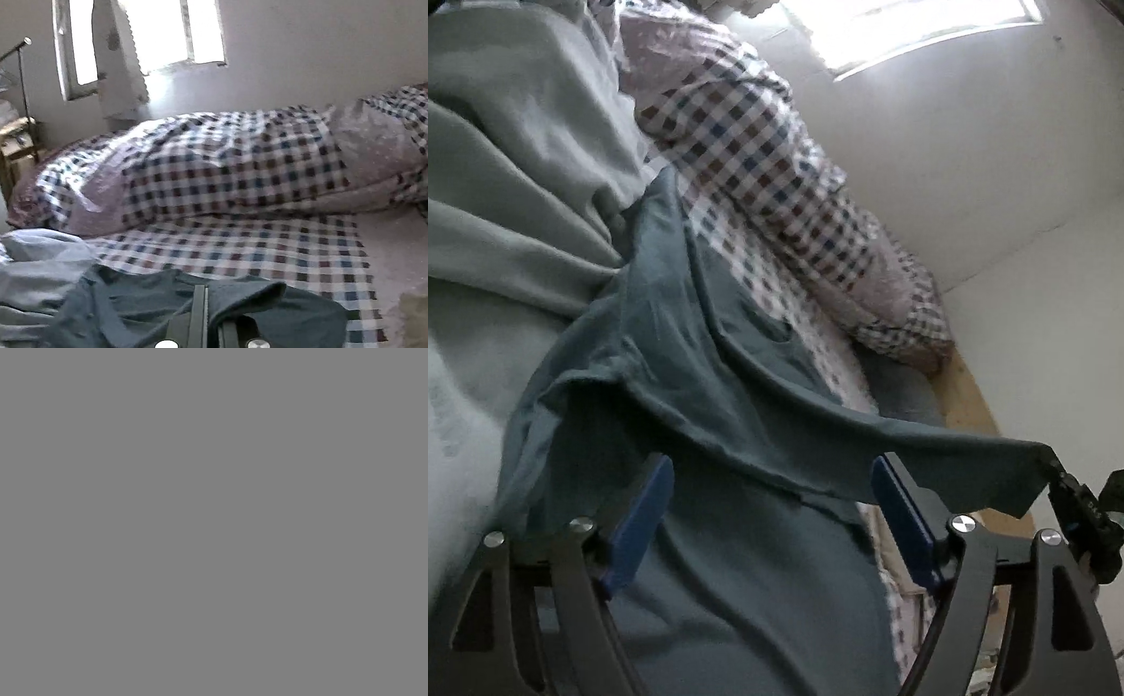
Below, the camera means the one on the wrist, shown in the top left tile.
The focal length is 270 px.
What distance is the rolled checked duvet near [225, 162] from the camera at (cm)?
74.8 centimetres
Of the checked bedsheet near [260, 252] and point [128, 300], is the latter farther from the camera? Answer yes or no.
no
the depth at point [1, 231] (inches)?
44.6 inches
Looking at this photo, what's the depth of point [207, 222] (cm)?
74.8 centimetres
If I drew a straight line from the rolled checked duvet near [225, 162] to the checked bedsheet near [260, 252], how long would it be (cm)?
26.8 centimetres
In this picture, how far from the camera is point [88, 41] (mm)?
1339 millimetres
